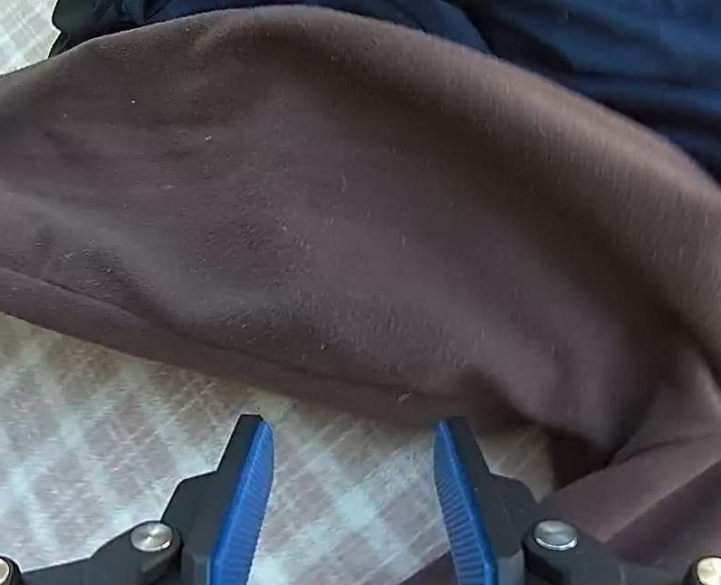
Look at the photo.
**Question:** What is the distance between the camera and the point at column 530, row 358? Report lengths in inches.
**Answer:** 5.8 in

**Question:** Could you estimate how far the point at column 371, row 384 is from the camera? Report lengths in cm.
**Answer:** 15.7 cm

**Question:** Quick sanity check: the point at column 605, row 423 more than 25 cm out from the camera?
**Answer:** no

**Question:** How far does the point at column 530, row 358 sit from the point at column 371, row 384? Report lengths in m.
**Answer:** 0.045 m

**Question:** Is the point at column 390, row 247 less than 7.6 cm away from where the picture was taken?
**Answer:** no

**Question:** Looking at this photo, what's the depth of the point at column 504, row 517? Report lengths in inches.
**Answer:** 3.2 in

